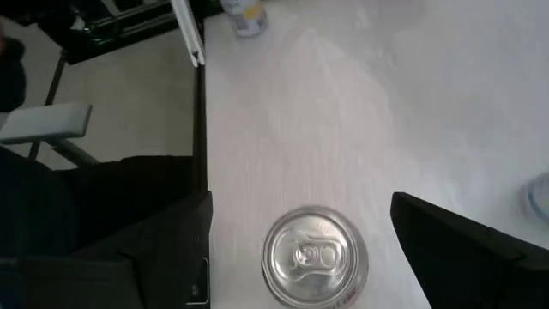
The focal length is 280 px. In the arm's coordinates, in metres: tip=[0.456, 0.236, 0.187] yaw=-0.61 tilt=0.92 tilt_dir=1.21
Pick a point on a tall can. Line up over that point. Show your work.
Tall can: at (246, 13)
Going straight down, the gripper lands at: (332, 243)
Gap right in the picture ≈ -0.101 m
Gap up in the picture ≈ 0.347 m
Picture right, in the arm's axes = (cos(yaw), sin(yaw)) = (cos(-0.61), sin(-0.61)) = (0.820, -0.573)
Picture up, in the arm's axes = (-sin(yaw), cos(yaw)) = (0.573, 0.820)
Move = gap right × picture right + gap up × picture up = -0.101 × (0.820, -0.573) + 0.347 × (0.573, 0.820) = (0.116, 0.342) m
Goal = tip + move = (0.456, 0.236) + (0.116, 0.342) = (0.572, 0.578) m
Length of the move = √(0.116² + 0.342²) = 0.361 m
Lined up before moving (within 0.02 m)? 0.361 ≥ 0.02, so no
